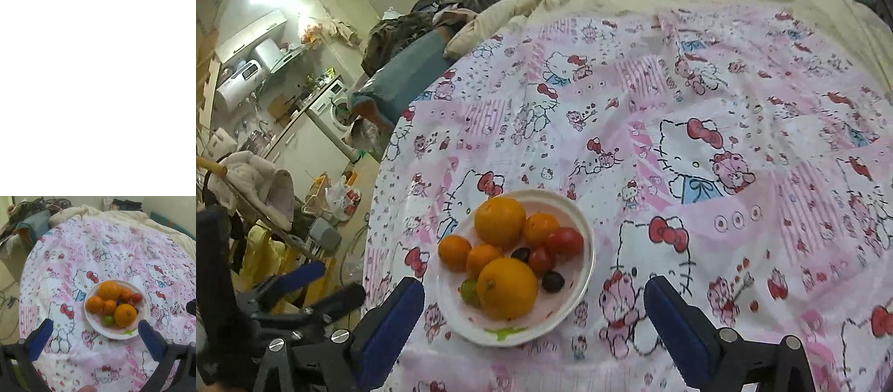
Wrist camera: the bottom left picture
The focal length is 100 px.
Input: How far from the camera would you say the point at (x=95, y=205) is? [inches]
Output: 41.5 in, roughly.
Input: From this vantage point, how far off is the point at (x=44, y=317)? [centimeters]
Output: Maybe 23.9 cm.
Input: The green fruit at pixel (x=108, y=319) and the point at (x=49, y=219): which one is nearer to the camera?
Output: the green fruit at pixel (x=108, y=319)
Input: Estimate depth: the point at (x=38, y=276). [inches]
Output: The depth is 12.6 in.
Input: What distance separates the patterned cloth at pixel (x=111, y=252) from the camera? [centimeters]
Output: It's about 42.9 cm away.
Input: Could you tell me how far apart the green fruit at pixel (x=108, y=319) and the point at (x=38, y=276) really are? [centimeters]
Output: It's about 28.3 cm.
